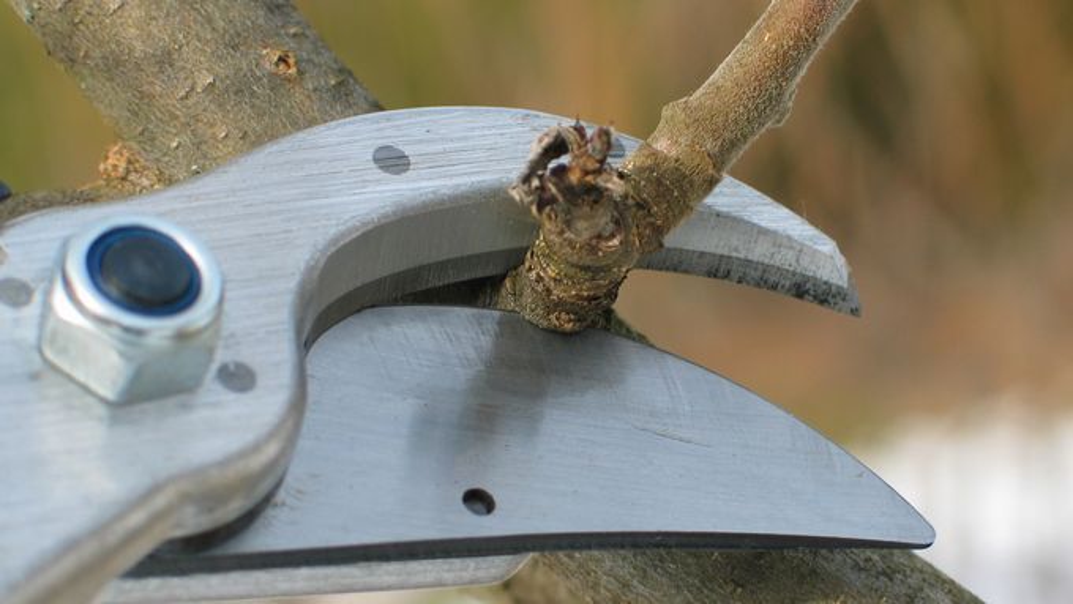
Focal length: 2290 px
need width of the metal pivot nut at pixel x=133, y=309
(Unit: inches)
About 0.5 inches
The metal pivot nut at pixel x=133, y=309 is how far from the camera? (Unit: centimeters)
About 16.5 centimeters
